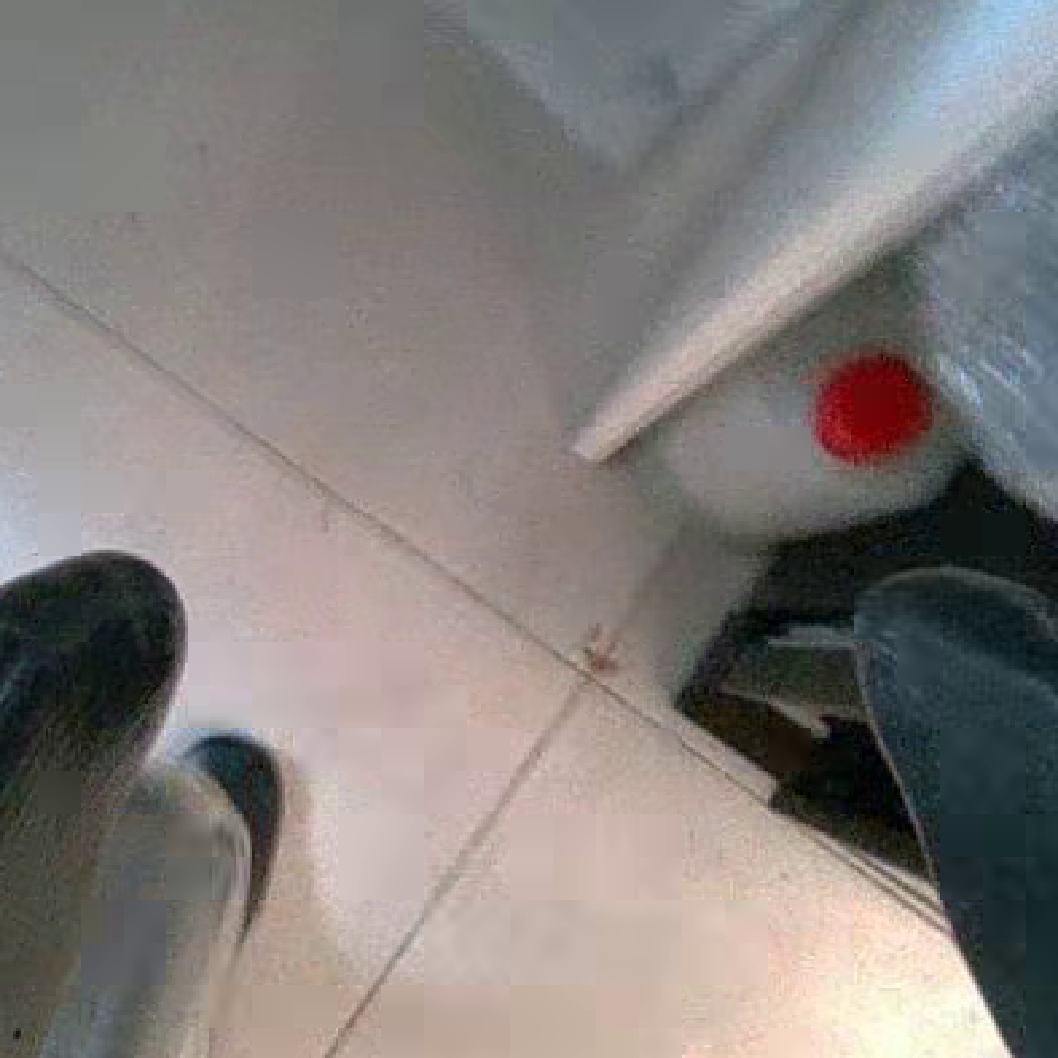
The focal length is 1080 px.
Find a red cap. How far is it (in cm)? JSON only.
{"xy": [874, 398], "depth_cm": 45.6}
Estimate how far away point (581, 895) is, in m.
0.668
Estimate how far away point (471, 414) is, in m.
0.684
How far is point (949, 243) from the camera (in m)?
0.283
